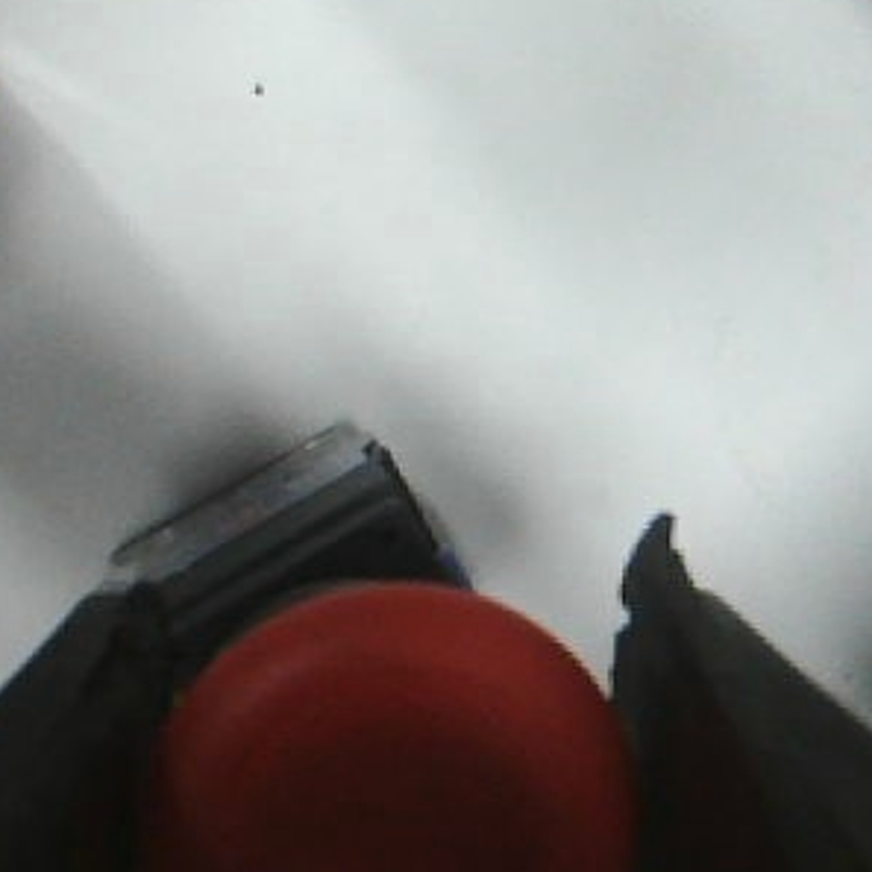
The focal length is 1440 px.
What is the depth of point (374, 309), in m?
0.18
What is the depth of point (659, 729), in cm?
11.5
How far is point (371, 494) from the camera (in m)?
0.14
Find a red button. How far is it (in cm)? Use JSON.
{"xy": [389, 823], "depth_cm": 10.6}
